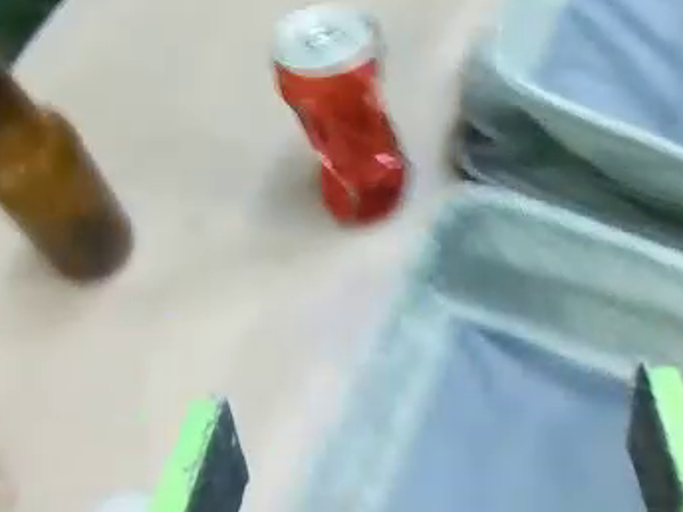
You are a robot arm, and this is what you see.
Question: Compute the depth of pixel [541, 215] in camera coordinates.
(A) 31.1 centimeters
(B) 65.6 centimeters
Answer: A

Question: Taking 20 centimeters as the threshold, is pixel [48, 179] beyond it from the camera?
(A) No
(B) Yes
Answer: B

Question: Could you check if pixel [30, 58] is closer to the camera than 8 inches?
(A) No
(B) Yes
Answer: A

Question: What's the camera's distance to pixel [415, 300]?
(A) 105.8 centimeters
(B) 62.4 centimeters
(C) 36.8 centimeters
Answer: C

